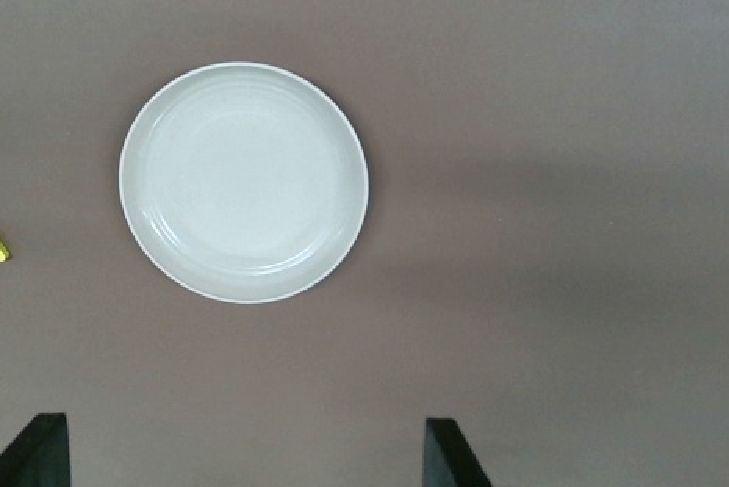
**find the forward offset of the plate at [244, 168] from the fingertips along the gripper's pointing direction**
34.4 cm

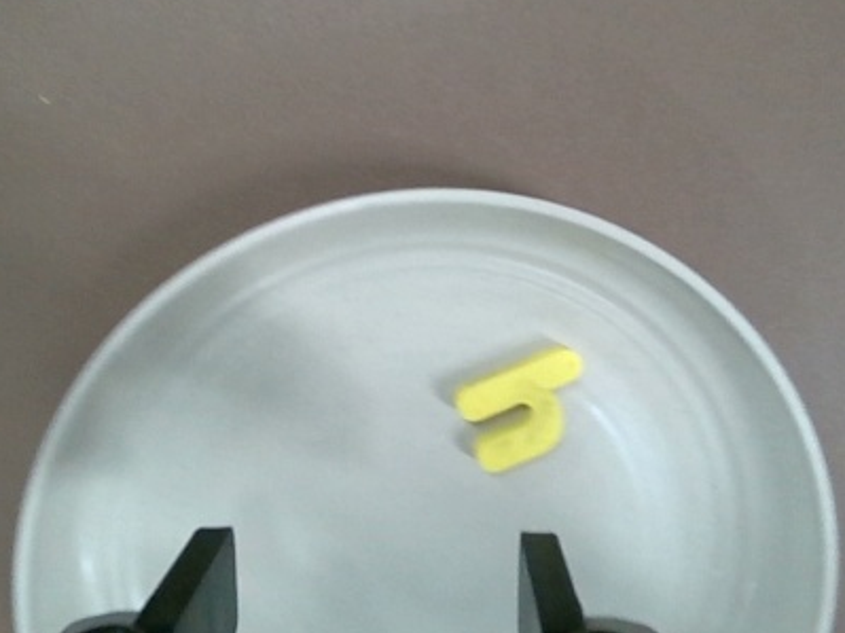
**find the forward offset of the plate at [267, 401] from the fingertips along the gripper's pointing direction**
4.8 cm

